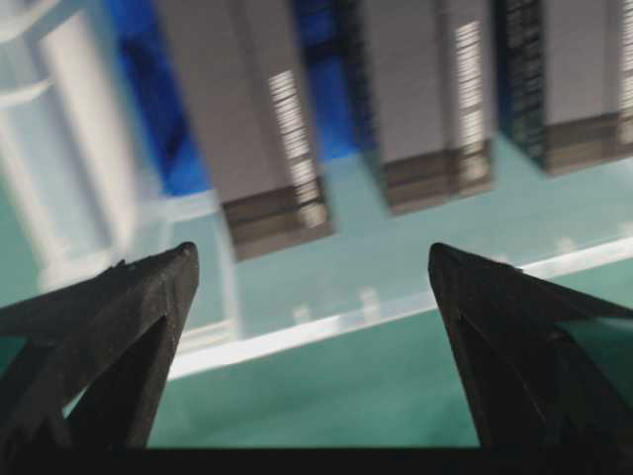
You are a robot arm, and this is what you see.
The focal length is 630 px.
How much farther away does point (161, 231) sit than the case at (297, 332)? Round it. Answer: 7 cm
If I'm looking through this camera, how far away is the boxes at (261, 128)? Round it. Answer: 28 cm
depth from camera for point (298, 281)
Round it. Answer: 30 cm
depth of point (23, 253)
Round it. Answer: 41 cm
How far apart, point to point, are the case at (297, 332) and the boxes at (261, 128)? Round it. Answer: 9 cm
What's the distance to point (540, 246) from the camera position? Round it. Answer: 29 cm
